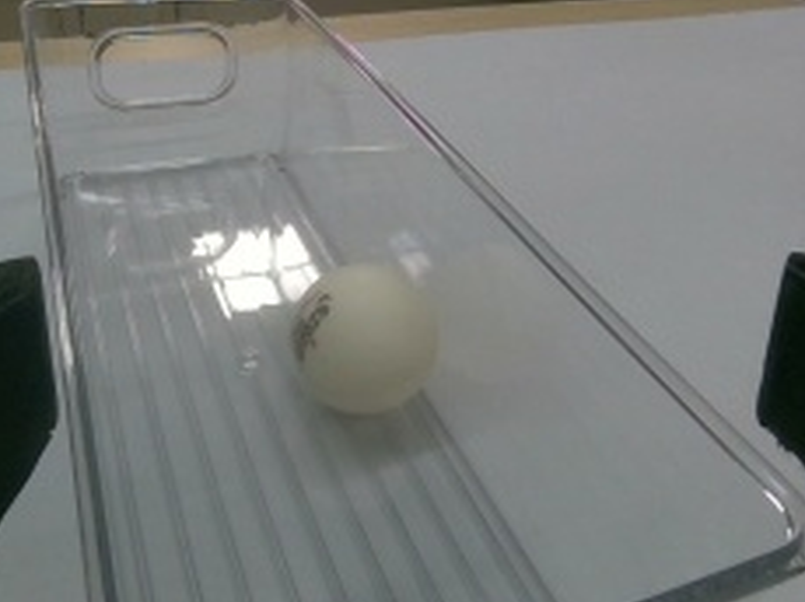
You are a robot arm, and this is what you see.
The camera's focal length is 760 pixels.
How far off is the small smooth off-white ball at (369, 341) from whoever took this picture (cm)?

19.3 centimeters

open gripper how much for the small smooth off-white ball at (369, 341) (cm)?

3.8 centimeters

